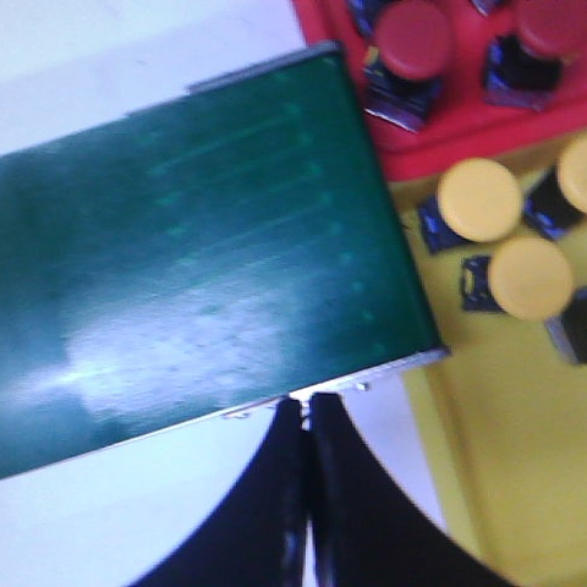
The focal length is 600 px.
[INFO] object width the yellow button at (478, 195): 1.5 inches
